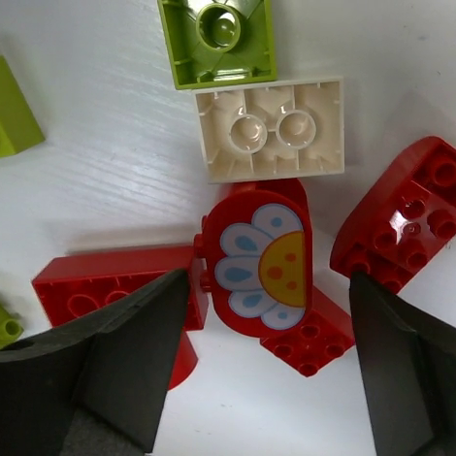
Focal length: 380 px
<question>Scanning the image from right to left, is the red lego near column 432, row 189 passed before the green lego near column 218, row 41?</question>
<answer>yes</answer>
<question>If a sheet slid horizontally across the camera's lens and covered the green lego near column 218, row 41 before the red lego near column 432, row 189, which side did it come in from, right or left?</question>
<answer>left</answer>
